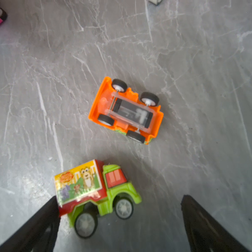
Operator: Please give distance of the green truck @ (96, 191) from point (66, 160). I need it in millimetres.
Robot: 45 millimetres
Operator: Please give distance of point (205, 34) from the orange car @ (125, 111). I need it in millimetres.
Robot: 115 millimetres
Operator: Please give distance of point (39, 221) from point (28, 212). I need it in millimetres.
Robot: 53 millimetres
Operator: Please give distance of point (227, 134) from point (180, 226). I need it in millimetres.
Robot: 77 millimetres
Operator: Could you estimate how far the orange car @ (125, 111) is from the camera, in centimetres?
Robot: 9.4 centimetres
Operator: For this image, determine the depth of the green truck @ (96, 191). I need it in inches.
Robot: 3.4 inches
